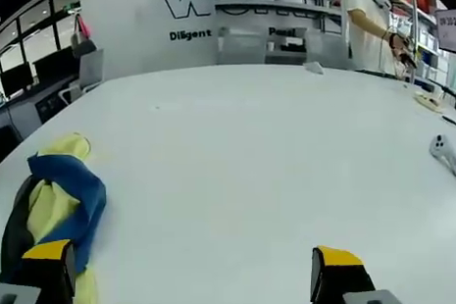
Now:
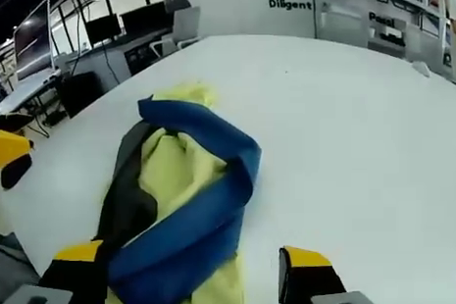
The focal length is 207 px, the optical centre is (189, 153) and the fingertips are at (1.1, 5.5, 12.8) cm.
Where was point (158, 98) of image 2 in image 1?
[41, 154]
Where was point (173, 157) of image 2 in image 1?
[47, 202]
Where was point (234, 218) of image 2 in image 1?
[81, 242]
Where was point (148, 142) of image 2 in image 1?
[33, 192]
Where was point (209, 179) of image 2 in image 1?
[64, 215]
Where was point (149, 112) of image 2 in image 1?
[35, 167]
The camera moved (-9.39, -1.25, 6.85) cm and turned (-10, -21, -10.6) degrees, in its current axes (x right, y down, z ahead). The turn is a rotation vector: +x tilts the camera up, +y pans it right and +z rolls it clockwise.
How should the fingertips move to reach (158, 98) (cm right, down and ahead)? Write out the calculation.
Same point in image 1: (41, 154)
Lens distortion: too large to triangulate
Depth by eye ≈ 34.2 cm
Right of the camera ≈ -5.4 cm
Down from the camera ≈ -9.4 cm
Offset = (right, down, depth) − fingertips = (-5.4, -9.4, 34.2) − (1.1, 5.5, 12.8) = (-6.5, -14.9, 21.4) cm
Between the fingers? no
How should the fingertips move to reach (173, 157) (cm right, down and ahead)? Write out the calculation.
Same point in image 1: (47, 202)
Lens distortion: too large to triangulate
Depth by eye ≈ 26.8 cm
Right of the camera = (x − centre x) × depth ÷ focal length = (173 − 189) × 26.8 ÷ 207 = -2.1 cm
Down from the camera = (y − centre y) × depth ÷ focal length = (157 − 153) × 26.8 ÷ 207 = 0.5 cm
Offset = (right, down, depth) − fingertips = (-2.1, 0.5, 26.8) − (1.1, 5.5, 12.8) = (-3.2, -5.0, 14.0) cm
Between the fingers? no
